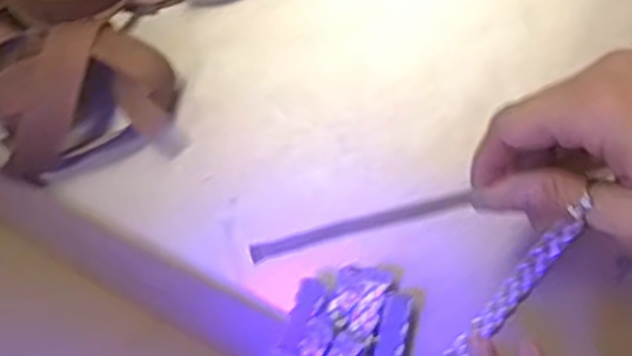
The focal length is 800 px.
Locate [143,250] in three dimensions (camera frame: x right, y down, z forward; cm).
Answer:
(-8.1, 3.4, 41.1)

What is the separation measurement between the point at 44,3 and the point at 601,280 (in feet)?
0.984

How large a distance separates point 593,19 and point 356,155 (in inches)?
5.45

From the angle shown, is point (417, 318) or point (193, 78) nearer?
point (417, 318)

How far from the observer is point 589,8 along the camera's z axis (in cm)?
38.5

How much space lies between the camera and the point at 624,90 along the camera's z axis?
0.266 m

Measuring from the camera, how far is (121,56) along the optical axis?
39.6 centimetres

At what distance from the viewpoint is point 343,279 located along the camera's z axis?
0.386 m

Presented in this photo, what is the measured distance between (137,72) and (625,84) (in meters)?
0.231

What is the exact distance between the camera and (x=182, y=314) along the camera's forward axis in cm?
39.7

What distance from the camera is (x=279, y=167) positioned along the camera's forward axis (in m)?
0.406

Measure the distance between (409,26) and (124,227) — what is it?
171 millimetres

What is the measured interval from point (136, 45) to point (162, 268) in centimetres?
10.8

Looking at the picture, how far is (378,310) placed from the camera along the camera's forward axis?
1.234ft

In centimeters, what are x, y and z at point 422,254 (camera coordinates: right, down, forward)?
(5.1, 3.7, 38.6)

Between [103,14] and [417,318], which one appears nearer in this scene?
[417,318]

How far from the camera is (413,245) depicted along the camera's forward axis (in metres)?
0.387

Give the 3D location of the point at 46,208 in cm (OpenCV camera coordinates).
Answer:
(-12.6, 1.4, 41.6)

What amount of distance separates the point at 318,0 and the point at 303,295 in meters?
0.150

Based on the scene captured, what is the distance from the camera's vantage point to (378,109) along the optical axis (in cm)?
40.1
